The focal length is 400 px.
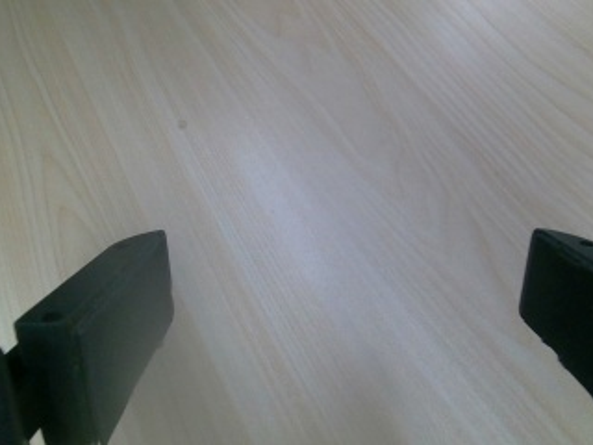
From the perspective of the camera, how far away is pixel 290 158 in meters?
0.230

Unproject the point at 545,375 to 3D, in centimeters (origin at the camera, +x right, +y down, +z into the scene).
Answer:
(11.2, 6.9, 17.6)

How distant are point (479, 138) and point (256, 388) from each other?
0.597ft

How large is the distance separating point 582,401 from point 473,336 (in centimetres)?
5.2

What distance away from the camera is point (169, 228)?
0.709ft

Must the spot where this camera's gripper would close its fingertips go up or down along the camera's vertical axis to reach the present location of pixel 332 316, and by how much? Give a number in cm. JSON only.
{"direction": "down", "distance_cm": 3.6}

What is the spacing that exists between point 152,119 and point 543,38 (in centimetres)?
25.9

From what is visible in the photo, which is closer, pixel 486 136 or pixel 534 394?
pixel 534 394

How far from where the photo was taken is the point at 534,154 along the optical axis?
0.733 ft

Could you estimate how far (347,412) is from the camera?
175 mm

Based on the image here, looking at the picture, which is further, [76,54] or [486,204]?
[76,54]

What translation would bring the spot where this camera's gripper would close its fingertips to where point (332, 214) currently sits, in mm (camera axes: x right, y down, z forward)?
(7, -13, 103)

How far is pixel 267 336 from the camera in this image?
19.0cm

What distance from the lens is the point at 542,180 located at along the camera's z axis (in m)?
0.216

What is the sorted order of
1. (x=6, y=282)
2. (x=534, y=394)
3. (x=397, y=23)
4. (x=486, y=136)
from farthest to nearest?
(x=397, y=23), (x=486, y=136), (x=6, y=282), (x=534, y=394)

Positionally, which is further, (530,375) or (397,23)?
(397,23)

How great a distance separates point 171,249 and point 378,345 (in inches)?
4.52

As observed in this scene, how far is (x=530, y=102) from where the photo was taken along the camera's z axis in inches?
9.40

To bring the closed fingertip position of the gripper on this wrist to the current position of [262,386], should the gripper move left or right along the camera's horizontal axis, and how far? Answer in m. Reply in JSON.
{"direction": "left", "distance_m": 0.028}

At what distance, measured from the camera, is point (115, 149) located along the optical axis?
0.239 metres

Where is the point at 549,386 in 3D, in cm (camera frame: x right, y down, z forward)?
(11.3, 7.3, 17.4)

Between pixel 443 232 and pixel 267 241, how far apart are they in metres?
0.092

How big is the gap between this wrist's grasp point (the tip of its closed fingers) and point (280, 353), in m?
0.093

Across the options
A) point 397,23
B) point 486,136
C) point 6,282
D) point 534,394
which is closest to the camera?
point 534,394

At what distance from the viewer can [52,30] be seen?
0.284m

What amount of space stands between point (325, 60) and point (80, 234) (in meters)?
0.180

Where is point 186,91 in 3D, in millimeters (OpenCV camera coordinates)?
(-69, -82, 255)
